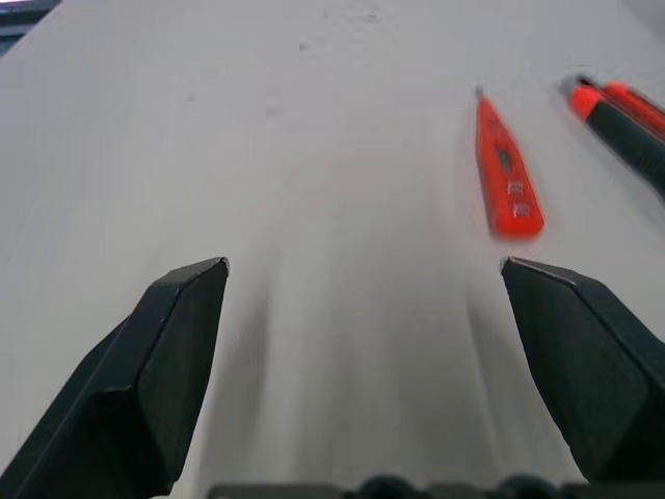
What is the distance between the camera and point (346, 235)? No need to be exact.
Estimated at 168 millimetres.
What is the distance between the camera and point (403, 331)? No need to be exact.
Estimated at 139 millimetres.
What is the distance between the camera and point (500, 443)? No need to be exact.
Estimated at 114 millimetres.
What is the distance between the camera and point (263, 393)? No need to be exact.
Estimated at 129 millimetres.
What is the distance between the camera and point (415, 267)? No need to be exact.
Estimated at 156 millimetres.
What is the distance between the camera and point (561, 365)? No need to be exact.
Estimated at 76 millimetres.
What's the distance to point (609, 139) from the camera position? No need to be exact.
That's 190 millimetres.
